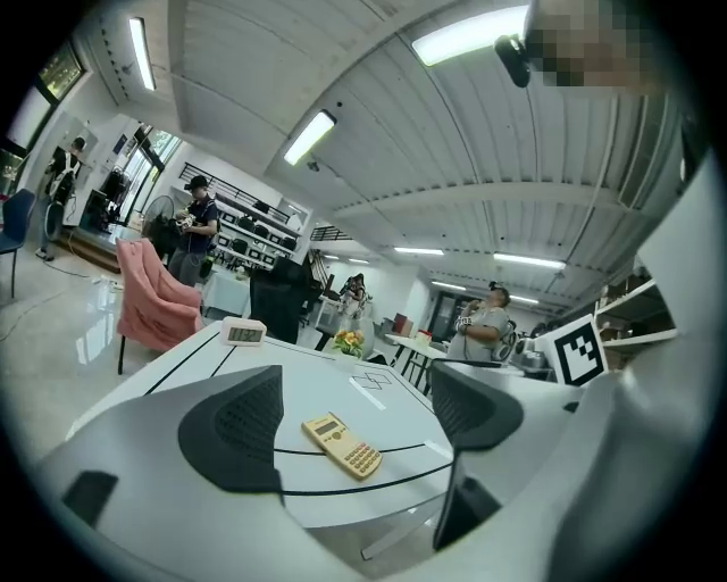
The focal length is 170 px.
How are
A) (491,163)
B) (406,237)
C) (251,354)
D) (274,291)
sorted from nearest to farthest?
1. (251,354)
2. (274,291)
3. (491,163)
4. (406,237)

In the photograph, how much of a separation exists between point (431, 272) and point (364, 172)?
3860mm

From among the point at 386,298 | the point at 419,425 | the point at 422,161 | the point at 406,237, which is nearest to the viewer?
the point at 419,425

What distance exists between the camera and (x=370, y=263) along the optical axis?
552.8 cm

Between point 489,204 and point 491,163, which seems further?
point 489,204

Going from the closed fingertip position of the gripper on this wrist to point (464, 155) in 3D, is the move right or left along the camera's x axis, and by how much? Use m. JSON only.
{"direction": "right", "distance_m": 1.166}

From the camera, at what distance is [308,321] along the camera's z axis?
12.475ft

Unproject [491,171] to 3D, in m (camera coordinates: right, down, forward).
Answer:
(1.537, -1.364, 1.502)

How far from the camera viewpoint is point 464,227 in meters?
2.847

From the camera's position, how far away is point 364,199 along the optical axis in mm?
3136

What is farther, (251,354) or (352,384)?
(352,384)

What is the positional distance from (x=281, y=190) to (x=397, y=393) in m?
4.077

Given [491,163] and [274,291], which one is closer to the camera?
[274,291]

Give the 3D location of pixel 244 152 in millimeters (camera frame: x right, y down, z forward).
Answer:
(-2177, -2505, 2346)

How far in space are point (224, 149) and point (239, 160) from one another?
0.378m

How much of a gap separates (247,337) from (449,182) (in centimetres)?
273.0

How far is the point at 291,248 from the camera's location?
338.3cm

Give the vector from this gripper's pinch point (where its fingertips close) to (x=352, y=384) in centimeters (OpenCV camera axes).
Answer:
(-3.5, 26.8, 40.3)

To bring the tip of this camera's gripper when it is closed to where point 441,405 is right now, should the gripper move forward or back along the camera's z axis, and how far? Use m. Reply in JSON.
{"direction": "back", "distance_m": 0.037}

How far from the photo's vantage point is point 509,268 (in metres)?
3.341

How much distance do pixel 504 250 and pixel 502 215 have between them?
1192 millimetres

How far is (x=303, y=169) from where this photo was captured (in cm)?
274.1

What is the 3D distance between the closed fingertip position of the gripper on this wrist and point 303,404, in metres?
0.347

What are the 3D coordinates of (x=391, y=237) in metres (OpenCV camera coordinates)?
(0.798, -1.306, 4.384)

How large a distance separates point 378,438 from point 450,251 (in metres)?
4.293

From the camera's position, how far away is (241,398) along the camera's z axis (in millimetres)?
48

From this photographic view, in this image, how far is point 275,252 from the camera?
10.778ft
